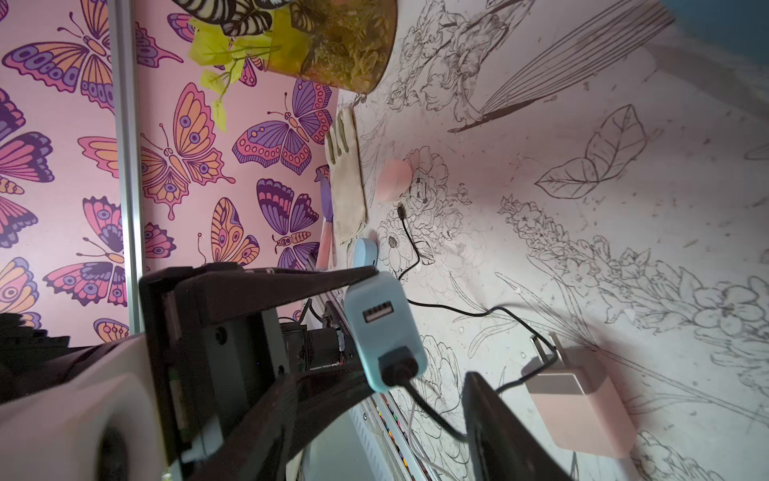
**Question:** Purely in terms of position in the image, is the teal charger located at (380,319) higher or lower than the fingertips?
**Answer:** higher

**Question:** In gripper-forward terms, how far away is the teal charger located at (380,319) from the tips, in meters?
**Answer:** 0.021 meters

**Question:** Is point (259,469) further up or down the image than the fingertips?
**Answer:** down

